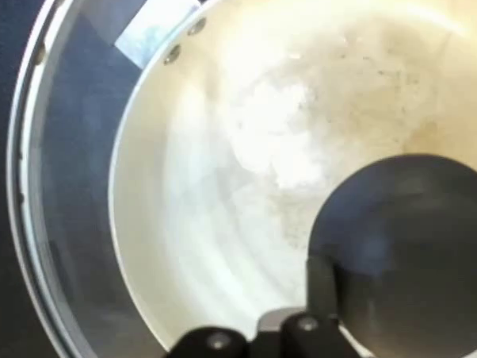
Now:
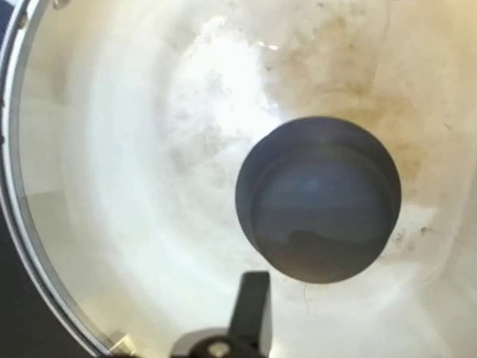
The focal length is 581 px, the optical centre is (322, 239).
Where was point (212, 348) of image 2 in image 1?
on the gripper
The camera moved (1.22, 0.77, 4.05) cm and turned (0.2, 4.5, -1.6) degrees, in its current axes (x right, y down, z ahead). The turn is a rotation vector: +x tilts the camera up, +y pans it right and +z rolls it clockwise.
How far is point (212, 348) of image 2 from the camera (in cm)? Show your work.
Match in image 1: it moves with the camera, so can't triangulate
Depth by eye: about 11.4 cm
